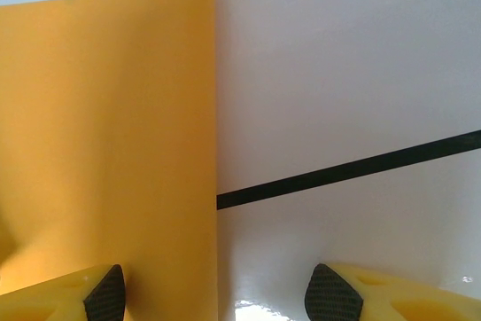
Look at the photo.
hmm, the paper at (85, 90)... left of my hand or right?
Left
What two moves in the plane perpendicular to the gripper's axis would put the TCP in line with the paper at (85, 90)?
Left 3.9 cm; up 4.4 cm
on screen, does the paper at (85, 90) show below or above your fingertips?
Above
